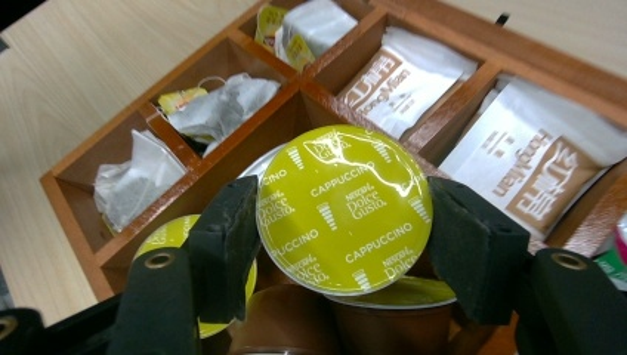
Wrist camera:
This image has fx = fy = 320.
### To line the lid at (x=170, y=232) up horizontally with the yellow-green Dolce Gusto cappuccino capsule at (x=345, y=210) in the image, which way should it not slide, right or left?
left

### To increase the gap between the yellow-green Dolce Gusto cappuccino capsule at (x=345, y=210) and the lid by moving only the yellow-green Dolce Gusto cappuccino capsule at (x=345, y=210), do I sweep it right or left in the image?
right

